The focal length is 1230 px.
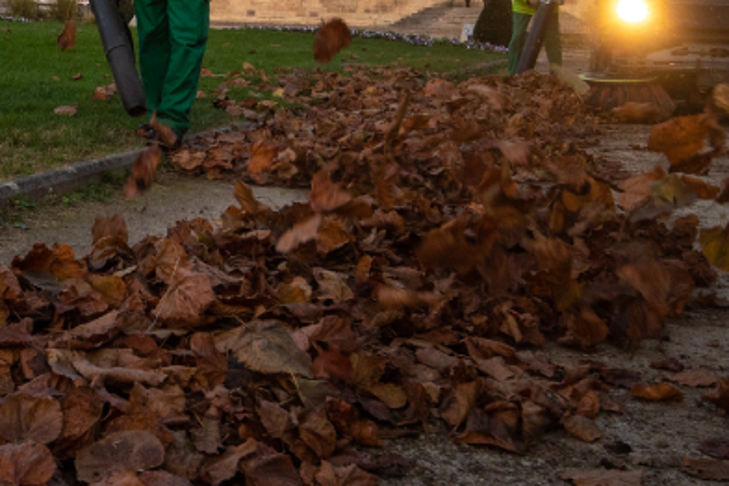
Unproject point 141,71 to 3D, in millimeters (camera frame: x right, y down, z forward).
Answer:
(-1392, -1075, 7581)

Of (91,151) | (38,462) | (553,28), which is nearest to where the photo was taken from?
(38,462)

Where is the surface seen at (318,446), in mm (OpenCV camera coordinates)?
(-118, 488, 3057)

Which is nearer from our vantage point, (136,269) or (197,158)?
(136,269)

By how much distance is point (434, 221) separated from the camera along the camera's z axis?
5167 mm

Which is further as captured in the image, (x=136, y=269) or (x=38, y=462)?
(x=136, y=269)

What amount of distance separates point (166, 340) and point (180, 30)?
3734 mm

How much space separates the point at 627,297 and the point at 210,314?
1430 millimetres

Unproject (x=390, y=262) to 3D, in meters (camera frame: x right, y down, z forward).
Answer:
(0.09, 0.07, 4.68)

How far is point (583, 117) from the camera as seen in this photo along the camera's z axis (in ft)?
38.9

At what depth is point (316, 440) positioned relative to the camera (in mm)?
3069

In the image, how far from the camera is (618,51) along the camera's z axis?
41.6ft

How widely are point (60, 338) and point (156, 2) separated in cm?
408

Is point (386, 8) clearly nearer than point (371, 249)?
No

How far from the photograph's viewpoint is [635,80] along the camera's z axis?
12.8 metres

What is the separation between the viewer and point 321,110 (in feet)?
33.9

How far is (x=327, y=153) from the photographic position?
6905 millimetres

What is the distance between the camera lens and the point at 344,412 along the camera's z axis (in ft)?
10.7

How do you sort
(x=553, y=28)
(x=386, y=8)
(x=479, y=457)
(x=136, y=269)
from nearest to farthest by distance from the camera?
(x=479, y=457), (x=136, y=269), (x=553, y=28), (x=386, y=8)

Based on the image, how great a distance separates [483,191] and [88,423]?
62.0 inches

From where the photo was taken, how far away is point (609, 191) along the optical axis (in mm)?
4809

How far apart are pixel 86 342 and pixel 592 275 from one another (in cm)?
189

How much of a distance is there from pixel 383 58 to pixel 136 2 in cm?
1440
